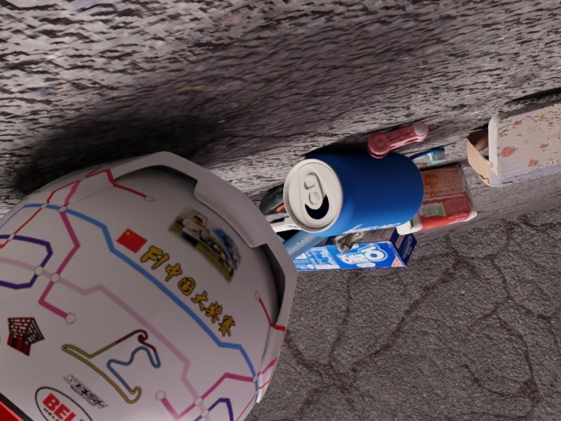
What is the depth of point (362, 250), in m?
1.20
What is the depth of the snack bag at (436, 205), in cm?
102.8
